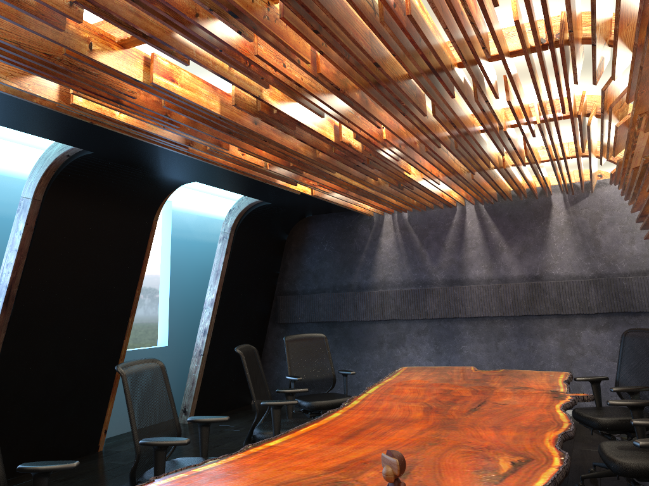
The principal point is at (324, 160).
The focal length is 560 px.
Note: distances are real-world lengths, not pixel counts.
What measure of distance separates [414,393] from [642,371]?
1.91 meters

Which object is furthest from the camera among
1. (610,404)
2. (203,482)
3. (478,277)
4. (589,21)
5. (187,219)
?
(187,219)

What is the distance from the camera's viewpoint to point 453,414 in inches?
139

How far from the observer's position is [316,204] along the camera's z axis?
8.50m

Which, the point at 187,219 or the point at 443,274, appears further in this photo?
the point at 187,219

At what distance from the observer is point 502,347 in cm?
784

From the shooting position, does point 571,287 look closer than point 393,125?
No

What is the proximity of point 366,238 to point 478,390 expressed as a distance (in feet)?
15.4

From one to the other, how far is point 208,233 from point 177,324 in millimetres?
1681

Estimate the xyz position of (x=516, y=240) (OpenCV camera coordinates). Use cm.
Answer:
(279, 117, 808)

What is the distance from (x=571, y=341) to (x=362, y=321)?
3.03m

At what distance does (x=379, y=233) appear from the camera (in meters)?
9.00

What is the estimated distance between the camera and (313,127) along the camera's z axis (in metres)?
4.51

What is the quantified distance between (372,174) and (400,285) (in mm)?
3049

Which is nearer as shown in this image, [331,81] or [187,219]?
[331,81]

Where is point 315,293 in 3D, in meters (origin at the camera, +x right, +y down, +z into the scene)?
(-0.15, 2.24, 9.26)

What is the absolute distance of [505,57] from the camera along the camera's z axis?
3346 mm

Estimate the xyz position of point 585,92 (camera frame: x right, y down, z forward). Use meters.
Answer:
(2.10, -0.54, 4.47)

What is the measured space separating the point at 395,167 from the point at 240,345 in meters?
2.40

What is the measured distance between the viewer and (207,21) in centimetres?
287

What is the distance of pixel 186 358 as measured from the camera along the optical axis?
28.7ft

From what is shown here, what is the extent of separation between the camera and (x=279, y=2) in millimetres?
2775

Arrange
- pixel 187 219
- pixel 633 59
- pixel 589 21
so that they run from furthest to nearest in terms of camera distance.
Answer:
1. pixel 187 219
2. pixel 589 21
3. pixel 633 59
